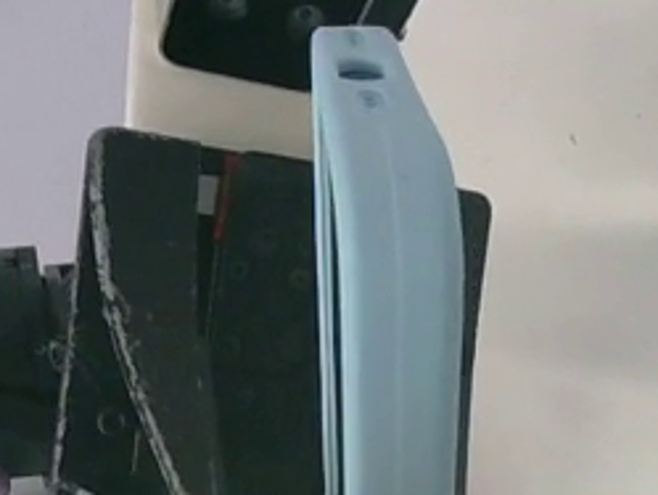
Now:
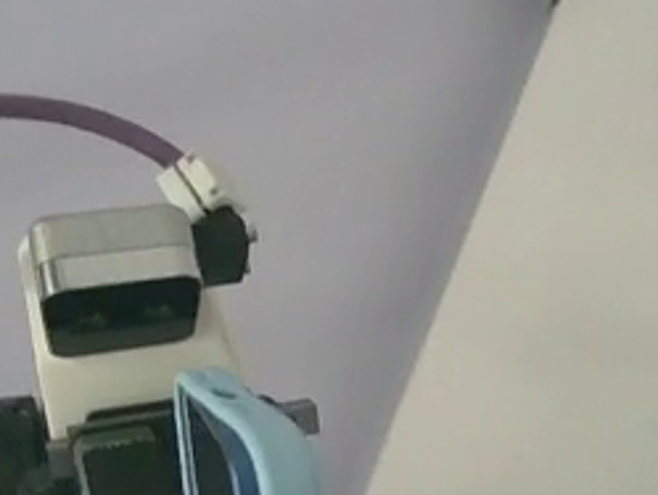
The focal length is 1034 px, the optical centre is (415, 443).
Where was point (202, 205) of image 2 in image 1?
moved
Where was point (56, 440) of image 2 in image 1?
moved
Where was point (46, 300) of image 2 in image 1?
moved
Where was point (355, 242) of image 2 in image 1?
hidden
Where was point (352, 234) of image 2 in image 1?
hidden
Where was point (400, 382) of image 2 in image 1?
hidden
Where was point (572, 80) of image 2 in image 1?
out of view
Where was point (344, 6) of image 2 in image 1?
out of view
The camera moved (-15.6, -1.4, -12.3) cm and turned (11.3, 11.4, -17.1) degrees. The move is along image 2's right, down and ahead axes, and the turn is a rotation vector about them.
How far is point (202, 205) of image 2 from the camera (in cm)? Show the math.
Same point in image 1: it moved, so can't triangulate
Estimated depth ~ 28.8 cm
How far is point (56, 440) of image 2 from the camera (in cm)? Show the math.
Same point in image 1: it moved, so can't triangulate
Estimated depth ~ 29.7 cm
